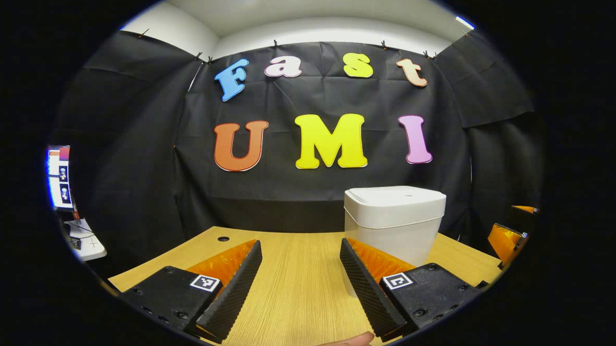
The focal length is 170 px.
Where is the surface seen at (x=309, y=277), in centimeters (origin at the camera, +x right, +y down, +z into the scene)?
(0.7, 32.9, 37.8)

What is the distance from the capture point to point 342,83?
794 mm

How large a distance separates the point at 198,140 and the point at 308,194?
0.66 metres

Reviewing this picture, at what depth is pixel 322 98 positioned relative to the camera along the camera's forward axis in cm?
78.3

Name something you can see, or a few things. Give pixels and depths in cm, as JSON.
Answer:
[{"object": "garbage bin", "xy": [395, 218], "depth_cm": 23.2}]

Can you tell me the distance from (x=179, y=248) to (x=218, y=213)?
0.32m

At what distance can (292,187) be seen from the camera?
723mm

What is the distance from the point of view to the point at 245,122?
0.78m

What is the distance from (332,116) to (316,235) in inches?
24.88

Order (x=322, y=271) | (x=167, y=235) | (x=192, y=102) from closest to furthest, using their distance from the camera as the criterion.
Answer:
(x=322, y=271) < (x=167, y=235) < (x=192, y=102)

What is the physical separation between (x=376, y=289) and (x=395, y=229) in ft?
0.67

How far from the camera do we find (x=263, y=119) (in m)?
0.78

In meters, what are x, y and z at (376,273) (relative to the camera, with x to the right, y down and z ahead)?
(0.045, 0.073, 0.082)

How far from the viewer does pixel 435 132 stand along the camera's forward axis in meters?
0.70

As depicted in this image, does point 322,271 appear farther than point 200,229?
No

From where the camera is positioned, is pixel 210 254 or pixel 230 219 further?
pixel 230 219

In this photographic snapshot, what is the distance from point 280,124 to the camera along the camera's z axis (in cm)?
76.6

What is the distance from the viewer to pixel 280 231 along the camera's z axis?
713mm
